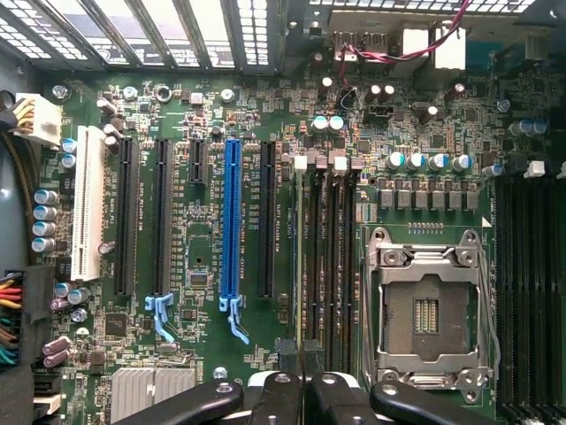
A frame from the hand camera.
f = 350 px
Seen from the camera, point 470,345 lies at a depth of 8.2 in.
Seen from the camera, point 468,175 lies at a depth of 8.5 in.
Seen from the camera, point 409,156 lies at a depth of 8.5 in.
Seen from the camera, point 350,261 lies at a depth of 8.2 in.
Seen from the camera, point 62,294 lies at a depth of 7.7 in.
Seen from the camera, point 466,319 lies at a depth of 8.2 in.
